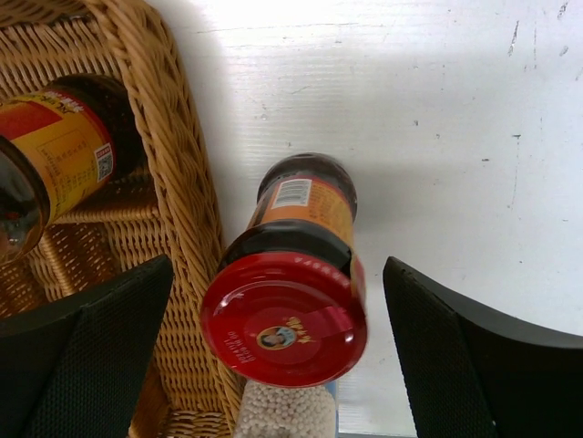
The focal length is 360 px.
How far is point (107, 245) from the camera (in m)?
0.286
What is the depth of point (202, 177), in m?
0.239
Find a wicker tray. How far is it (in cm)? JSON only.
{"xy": [150, 213], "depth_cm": 20.6}
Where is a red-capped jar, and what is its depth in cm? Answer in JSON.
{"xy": [282, 315], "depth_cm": 13.2}
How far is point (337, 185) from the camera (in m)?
0.208
